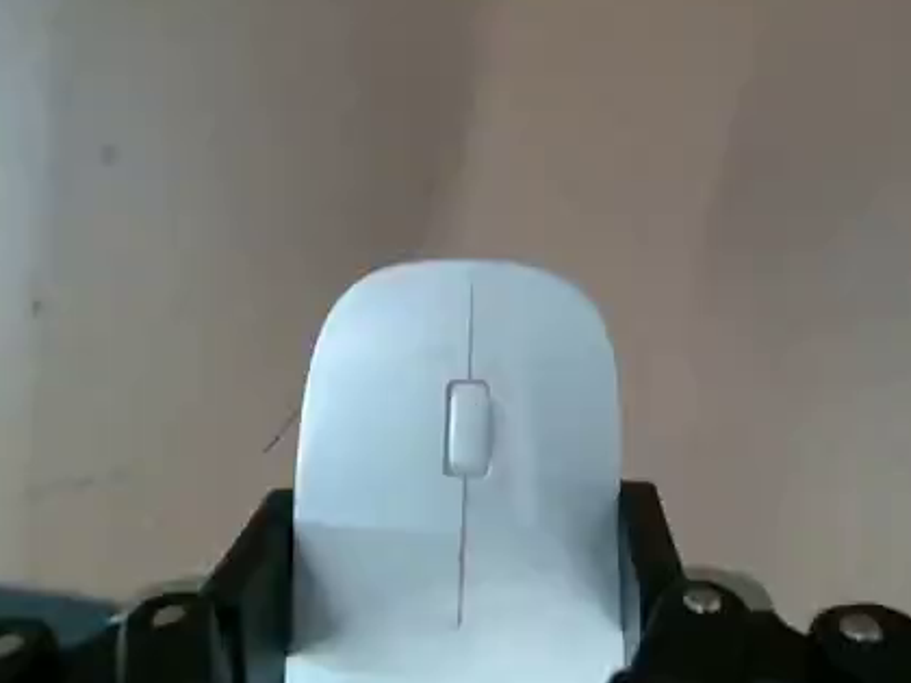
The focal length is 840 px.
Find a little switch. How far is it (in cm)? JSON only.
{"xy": [469, 397], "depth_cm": 14.2}
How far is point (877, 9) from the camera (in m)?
0.214
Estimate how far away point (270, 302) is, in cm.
24.9
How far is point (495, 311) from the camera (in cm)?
14.5
